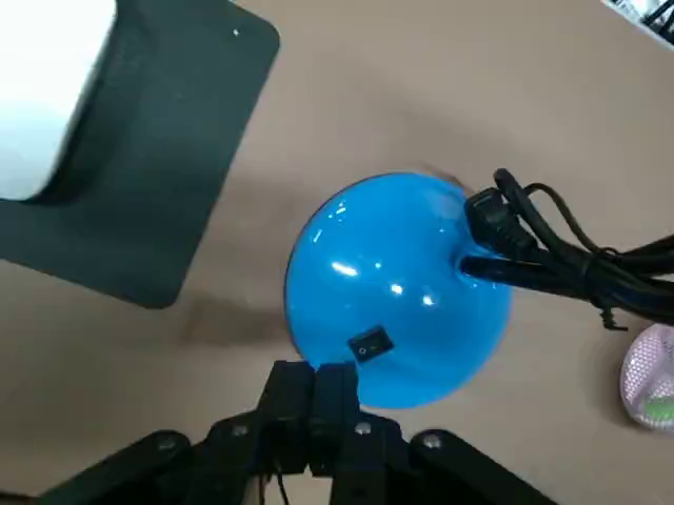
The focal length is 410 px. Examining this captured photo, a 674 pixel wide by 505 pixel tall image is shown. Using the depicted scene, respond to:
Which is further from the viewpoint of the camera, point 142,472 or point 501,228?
point 501,228

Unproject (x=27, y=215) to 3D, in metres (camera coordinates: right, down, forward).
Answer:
(-0.150, -0.020, 0.194)

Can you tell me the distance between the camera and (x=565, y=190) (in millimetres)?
265

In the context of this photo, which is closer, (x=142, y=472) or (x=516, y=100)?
(x=142, y=472)

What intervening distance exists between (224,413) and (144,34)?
0.660 ft

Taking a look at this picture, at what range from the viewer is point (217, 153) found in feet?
0.695

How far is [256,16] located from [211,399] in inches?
8.10

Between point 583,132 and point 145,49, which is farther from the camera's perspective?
point 583,132

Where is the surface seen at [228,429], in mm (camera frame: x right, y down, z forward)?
(-27, 42, 99)

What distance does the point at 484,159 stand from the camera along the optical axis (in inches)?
9.82

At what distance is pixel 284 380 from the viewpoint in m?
0.127

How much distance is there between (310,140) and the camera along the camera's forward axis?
224 millimetres

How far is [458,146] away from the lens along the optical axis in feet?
0.802

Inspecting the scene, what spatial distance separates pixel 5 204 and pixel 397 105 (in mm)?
206

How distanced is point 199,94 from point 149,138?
0.034m

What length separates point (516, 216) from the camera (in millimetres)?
182

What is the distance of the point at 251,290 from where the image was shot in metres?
0.223

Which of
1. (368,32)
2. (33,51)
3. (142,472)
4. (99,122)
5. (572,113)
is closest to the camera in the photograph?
(142,472)

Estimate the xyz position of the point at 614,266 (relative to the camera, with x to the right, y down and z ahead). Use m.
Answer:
(0.091, 0.003, 0.134)

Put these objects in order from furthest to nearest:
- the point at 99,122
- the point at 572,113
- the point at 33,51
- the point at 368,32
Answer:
the point at 572,113 > the point at 368,32 > the point at 99,122 > the point at 33,51

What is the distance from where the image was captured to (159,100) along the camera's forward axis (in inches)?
7.98

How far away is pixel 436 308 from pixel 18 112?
22.4 centimetres

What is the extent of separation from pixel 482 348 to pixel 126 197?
217mm
